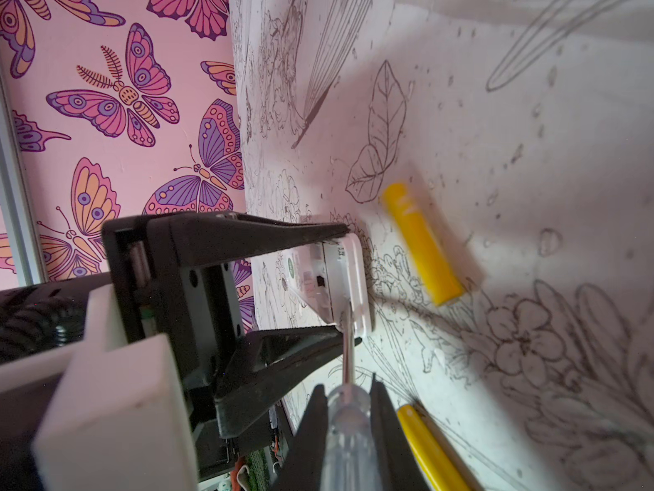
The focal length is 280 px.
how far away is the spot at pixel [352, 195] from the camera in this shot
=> 6.2 in.
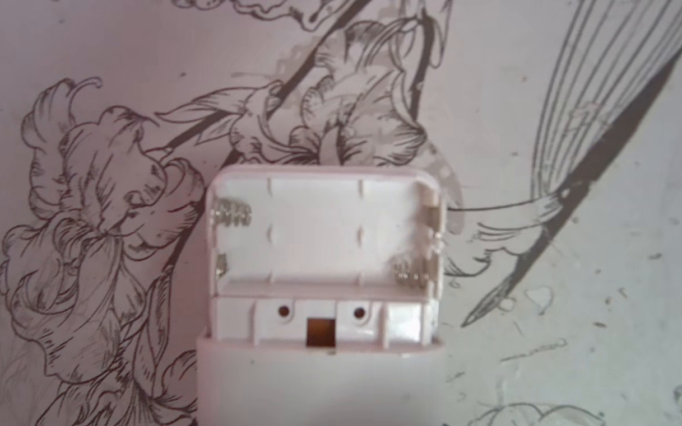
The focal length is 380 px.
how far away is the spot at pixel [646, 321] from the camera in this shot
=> 4.5 in.
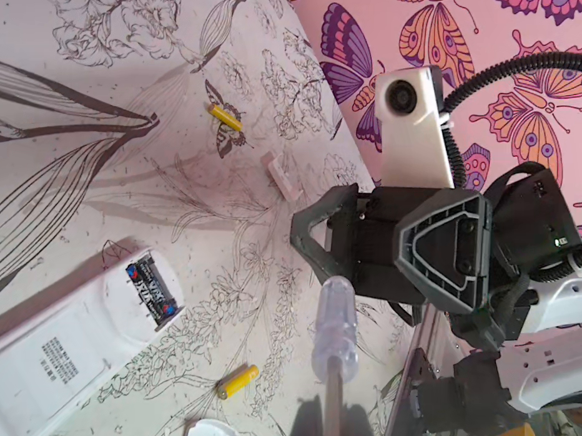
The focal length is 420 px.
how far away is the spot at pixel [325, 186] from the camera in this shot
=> 25.0 in.
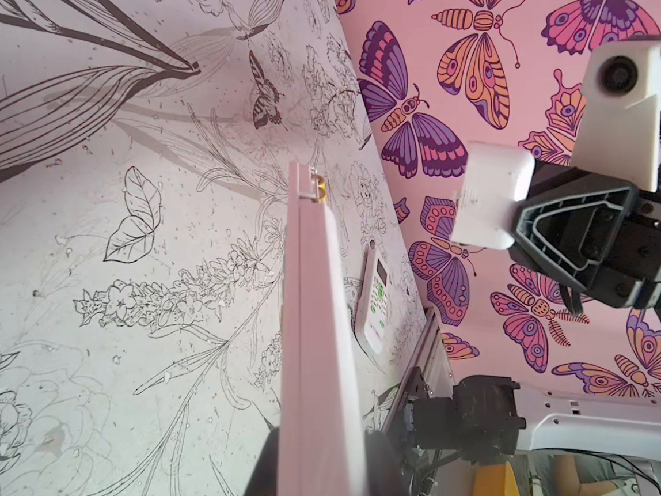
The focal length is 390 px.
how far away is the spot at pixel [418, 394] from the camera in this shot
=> 24.3 in.
